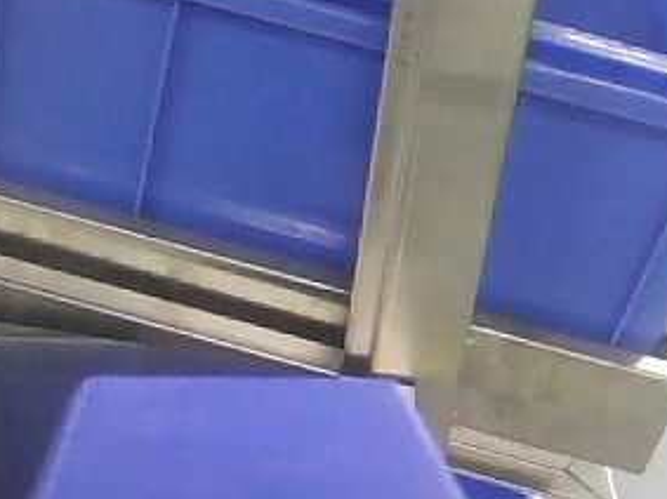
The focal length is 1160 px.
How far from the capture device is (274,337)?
632 mm

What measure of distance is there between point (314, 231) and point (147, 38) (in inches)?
5.52

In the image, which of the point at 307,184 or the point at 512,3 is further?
the point at 307,184

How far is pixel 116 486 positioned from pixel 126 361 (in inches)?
19.93

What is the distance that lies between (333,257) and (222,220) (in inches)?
2.62

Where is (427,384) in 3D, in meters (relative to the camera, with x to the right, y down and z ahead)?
(0.049, 0.070, 0.608)

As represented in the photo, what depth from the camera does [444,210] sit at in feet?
1.864

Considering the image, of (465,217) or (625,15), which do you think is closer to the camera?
(465,217)

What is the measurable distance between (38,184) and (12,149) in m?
0.024

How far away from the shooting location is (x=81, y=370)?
23.06 inches

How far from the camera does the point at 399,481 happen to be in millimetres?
102

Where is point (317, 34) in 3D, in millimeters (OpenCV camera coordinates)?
(-9, -110, 605)

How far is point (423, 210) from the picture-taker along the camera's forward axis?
57.0 centimetres

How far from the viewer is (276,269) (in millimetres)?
640

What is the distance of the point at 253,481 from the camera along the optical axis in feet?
0.347

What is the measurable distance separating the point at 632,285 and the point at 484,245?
120mm

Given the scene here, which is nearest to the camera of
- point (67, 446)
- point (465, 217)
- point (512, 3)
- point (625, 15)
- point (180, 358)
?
point (67, 446)

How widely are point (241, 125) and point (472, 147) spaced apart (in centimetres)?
14.4

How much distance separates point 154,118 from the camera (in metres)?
0.641

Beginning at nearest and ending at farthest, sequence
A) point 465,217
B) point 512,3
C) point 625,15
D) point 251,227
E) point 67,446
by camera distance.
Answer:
point 67,446
point 512,3
point 465,217
point 251,227
point 625,15

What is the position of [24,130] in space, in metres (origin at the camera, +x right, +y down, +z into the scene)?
(-0.173, -0.067, 0.651)

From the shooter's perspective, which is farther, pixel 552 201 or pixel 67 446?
pixel 552 201

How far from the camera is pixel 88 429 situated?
116 mm
